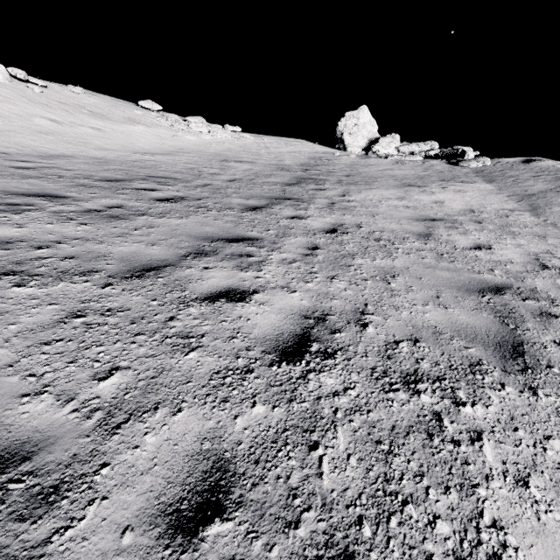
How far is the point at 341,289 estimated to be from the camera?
145 inches

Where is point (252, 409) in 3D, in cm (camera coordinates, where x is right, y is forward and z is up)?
(-19, 189, -88)

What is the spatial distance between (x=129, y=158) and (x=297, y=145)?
12987mm

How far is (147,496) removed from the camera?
54.2 inches

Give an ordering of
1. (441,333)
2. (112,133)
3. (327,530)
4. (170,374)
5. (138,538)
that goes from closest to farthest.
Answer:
(138,538) < (327,530) < (170,374) < (441,333) < (112,133)

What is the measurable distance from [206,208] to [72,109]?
47.4ft

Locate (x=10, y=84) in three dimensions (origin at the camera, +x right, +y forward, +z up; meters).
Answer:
(-13.68, 14.19, 9.91)

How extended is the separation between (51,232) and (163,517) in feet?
14.4

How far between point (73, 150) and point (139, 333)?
1214 centimetres

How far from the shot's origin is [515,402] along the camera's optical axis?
220cm

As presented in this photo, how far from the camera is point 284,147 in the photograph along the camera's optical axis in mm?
19641

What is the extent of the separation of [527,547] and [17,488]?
2.48 metres

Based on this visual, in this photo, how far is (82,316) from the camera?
251 centimetres

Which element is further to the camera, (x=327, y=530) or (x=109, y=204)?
(x=109, y=204)

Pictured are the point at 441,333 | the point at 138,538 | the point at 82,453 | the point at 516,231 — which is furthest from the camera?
the point at 516,231

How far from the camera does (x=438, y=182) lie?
1211cm

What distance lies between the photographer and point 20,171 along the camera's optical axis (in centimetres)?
700

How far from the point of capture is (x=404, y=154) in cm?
1838

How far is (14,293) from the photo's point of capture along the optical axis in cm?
268

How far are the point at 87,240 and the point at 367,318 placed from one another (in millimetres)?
3993

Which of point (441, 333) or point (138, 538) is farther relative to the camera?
point (441, 333)

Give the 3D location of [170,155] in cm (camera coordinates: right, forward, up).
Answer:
(-517, 1319, 587)

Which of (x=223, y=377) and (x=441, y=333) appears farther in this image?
(x=441, y=333)
